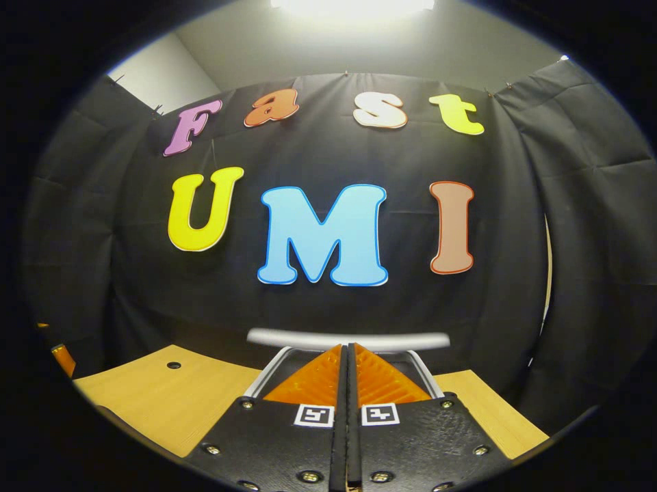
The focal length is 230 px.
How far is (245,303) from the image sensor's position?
589 mm

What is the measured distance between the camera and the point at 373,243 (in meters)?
0.54

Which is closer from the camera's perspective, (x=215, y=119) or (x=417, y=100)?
(x=417, y=100)

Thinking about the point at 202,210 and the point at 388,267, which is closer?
the point at 388,267

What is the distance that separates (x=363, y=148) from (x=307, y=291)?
492 mm

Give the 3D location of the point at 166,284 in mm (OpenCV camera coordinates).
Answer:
(-593, 150, 618)

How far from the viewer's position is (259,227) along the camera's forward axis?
59.2 centimetres

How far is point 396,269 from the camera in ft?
1.80

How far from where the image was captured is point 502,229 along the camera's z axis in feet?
1.73

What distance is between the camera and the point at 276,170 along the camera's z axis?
0.60 metres

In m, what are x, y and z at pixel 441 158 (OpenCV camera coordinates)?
(0.339, -0.311, 0.556)

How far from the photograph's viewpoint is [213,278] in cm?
60.2

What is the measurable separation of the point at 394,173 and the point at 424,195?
10.9 cm

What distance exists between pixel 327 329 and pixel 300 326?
2.99 inches

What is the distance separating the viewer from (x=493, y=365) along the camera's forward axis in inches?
19.55

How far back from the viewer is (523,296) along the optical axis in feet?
1.57

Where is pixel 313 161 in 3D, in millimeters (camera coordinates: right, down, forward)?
(-49, -281, 594)

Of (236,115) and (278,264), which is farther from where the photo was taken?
(236,115)

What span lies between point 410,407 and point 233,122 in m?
0.95

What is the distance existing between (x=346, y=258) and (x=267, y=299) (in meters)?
0.26

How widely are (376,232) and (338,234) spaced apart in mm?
96
